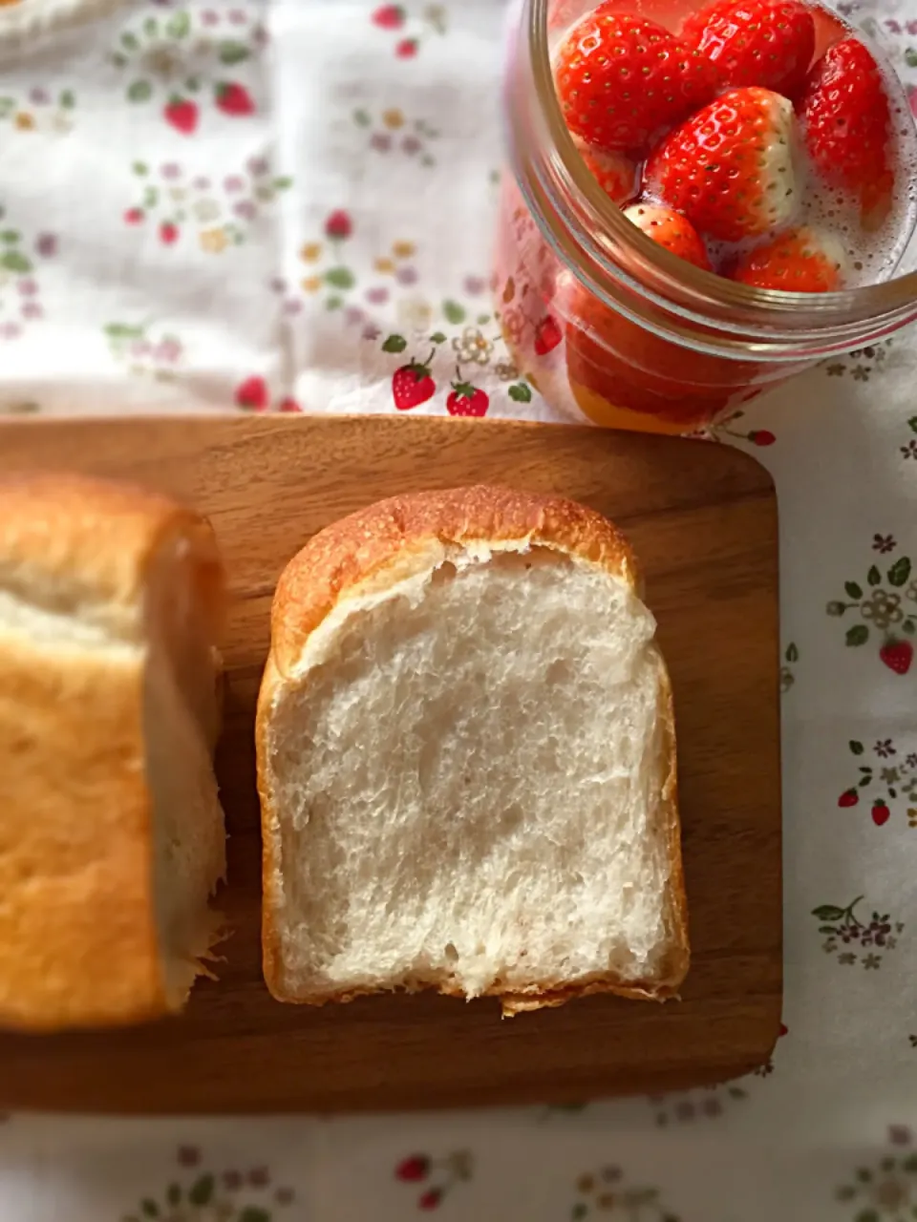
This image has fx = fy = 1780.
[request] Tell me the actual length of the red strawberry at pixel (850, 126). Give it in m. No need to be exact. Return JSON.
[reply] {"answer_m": 0.03}
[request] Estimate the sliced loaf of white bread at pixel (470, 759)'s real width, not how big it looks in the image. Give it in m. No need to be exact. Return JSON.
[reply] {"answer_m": 0.08}
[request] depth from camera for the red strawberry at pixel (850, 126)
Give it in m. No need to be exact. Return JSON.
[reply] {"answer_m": 0.33}
